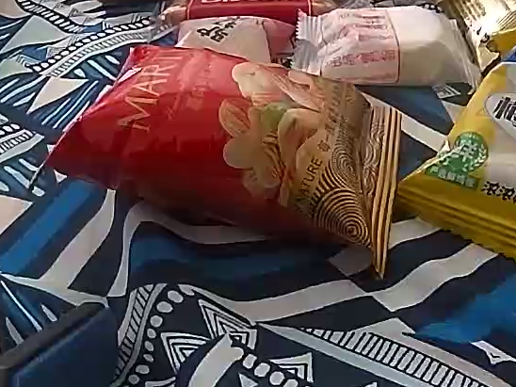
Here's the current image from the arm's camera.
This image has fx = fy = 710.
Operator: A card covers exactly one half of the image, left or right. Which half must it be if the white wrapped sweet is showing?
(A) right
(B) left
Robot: (B) left
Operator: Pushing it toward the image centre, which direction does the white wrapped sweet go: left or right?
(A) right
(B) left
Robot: (B) left
